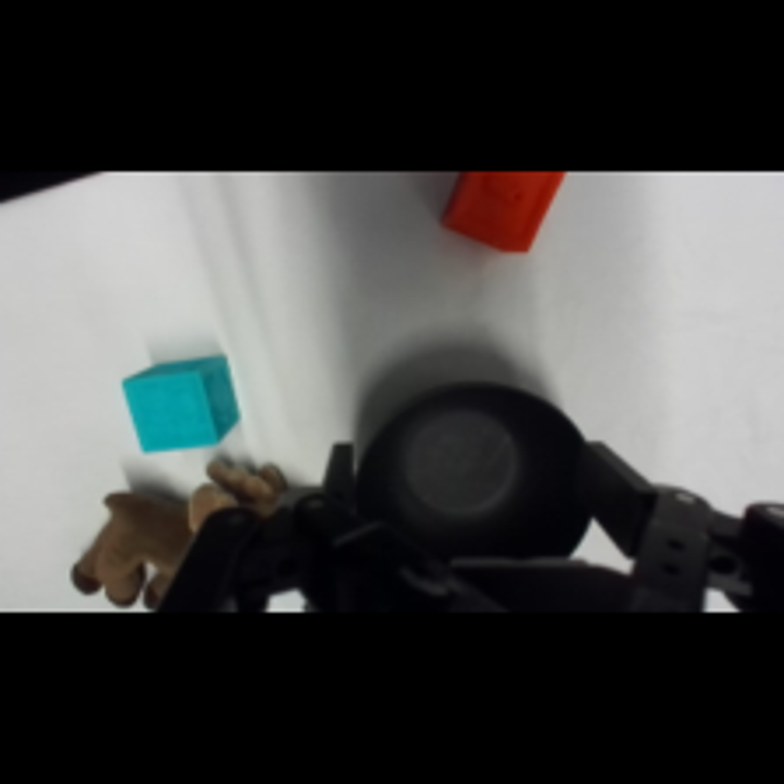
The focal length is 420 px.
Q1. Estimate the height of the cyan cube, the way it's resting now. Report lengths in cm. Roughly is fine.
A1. 5

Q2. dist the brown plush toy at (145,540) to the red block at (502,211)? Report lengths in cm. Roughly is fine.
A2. 35

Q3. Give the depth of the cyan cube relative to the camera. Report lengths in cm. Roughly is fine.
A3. 30

